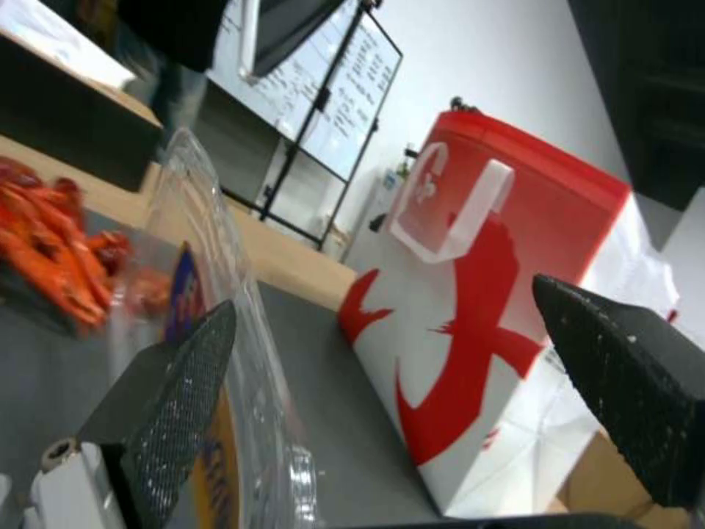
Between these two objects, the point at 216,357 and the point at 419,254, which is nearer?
the point at 216,357

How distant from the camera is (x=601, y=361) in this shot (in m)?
0.086

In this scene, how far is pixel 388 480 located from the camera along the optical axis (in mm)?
347

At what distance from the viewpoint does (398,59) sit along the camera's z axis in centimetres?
271.9

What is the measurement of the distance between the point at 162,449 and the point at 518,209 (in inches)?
14.06

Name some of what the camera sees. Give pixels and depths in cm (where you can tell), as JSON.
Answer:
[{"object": "takeout bag", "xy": [478, 331], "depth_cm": 36.5}, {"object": "lid", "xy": [213, 242]}]

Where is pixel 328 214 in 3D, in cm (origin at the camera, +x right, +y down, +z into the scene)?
(-17.7, -37.7, 326.9)

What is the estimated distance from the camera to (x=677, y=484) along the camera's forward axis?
0.068m

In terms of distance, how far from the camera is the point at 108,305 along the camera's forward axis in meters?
0.272

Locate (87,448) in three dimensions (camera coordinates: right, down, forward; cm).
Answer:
(-4.8, 2.5, 6.6)

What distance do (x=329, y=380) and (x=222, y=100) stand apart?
238.3 cm

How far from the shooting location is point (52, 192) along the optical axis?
1.007ft

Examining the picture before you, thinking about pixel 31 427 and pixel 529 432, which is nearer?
pixel 31 427

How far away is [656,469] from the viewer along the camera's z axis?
2.81 inches

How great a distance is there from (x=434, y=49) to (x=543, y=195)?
2.883 meters

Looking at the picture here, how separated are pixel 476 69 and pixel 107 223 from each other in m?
3.298

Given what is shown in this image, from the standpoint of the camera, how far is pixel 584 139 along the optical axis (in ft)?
12.976

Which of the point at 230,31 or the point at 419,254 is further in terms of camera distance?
the point at 230,31
